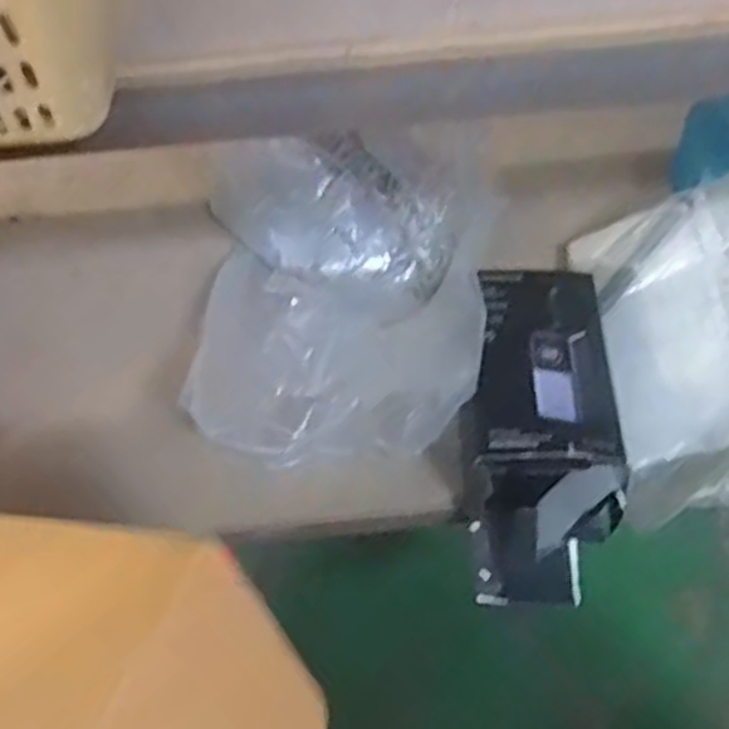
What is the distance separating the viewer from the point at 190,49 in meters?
0.31

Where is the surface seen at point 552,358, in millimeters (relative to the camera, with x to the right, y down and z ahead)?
(137, -3, 623)

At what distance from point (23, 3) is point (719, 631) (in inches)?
31.99

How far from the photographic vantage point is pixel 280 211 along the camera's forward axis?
2.449 feet

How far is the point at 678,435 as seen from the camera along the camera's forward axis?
24.91 inches

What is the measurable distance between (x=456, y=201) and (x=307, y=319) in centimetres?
18.7

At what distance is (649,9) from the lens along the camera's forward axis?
1.093ft

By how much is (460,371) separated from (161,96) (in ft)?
1.14

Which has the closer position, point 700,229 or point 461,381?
point 461,381

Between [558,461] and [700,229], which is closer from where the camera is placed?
[558,461]

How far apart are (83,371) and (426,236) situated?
31.4cm

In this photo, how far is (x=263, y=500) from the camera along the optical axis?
0.63 metres

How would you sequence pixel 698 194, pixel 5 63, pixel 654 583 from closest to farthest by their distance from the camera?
pixel 5 63, pixel 698 194, pixel 654 583

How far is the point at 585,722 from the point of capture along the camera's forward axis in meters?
0.78

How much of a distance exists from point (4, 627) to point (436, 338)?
1.361 feet

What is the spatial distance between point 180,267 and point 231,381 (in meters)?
0.19

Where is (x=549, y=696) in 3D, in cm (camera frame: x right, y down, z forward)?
(18.2, 32.6, 80.4)

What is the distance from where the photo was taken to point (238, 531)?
0.63 m

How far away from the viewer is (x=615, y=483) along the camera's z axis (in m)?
0.56

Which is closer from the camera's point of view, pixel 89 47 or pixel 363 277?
pixel 89 47

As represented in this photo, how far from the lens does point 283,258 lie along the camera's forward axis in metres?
0.76

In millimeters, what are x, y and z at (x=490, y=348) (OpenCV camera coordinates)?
(92, -11, 624)

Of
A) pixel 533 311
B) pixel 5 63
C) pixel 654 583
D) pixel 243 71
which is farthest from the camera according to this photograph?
pixel 654 583
